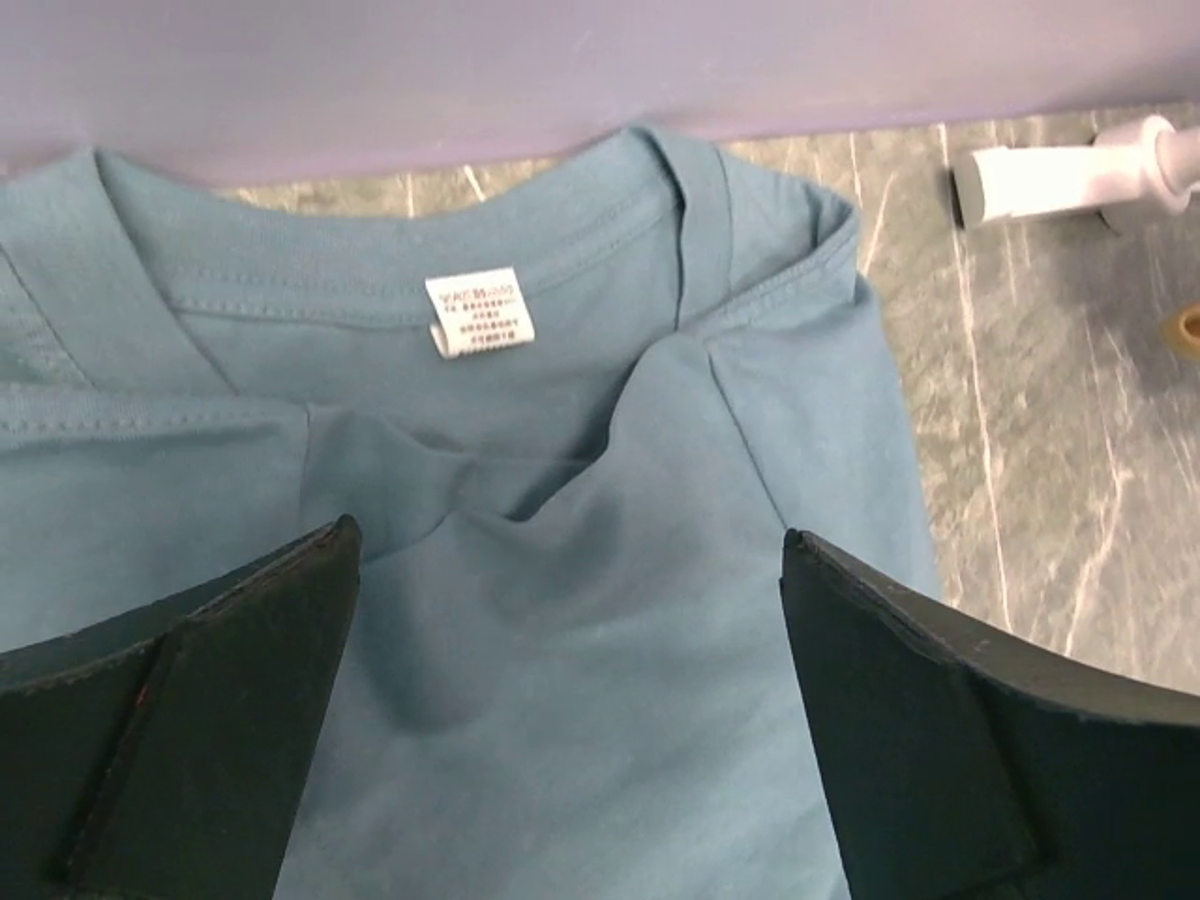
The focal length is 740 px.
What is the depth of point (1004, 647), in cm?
8.6
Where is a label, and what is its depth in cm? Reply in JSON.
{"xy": [480, 308], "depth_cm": 19.6}
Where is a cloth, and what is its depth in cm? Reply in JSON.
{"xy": [565, 717], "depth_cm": 19.6}
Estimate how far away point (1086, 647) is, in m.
0.343
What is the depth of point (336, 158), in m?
0.175
